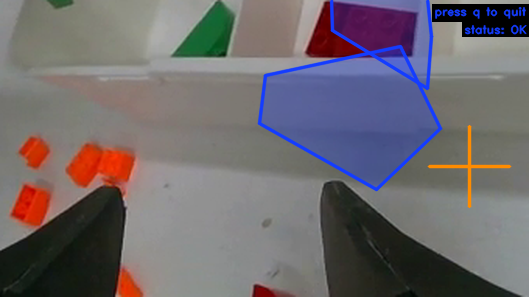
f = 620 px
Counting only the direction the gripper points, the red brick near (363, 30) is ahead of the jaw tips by 0.147 m.
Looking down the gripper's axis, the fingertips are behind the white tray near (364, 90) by 0.084 m.
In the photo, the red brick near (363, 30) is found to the right of the gripper.
